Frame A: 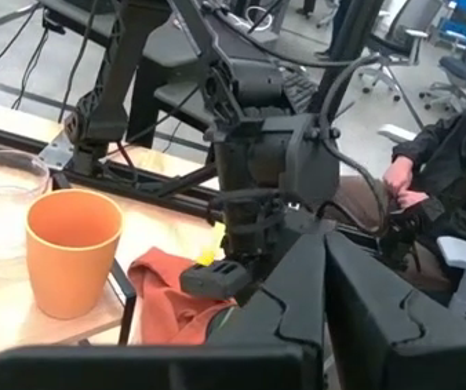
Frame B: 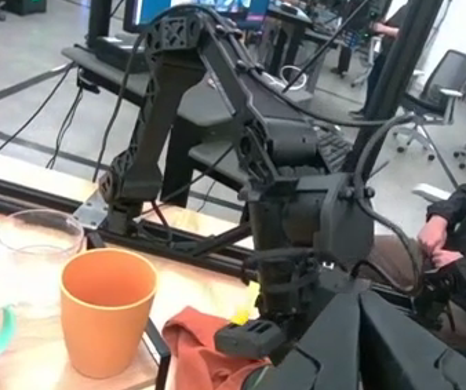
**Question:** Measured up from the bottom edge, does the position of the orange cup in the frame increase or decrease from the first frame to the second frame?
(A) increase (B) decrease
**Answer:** (B)

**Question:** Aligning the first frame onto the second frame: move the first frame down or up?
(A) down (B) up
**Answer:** (A)

